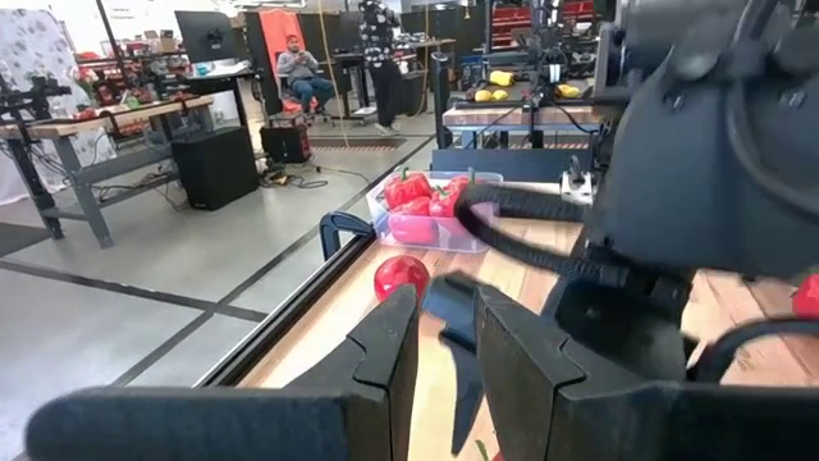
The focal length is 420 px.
In the gripper's forward direction, the gap from the tips to the red tomato @ (402, 270) measures 34.0cm.
Compared with the fingertips, the red tomato @ (402, 270) sits off to the side by 2.3cm left.
